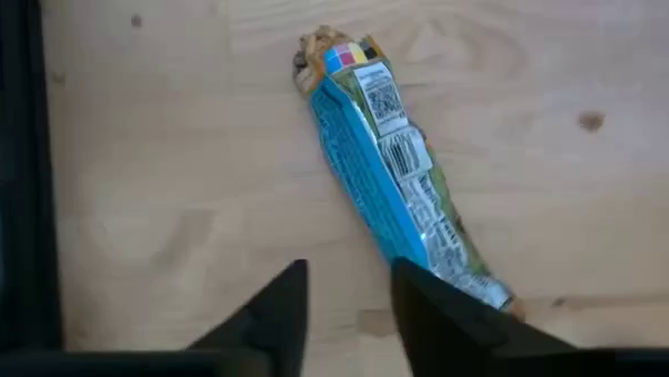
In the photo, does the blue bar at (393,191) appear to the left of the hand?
No.

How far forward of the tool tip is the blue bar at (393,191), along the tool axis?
3.2 cm.

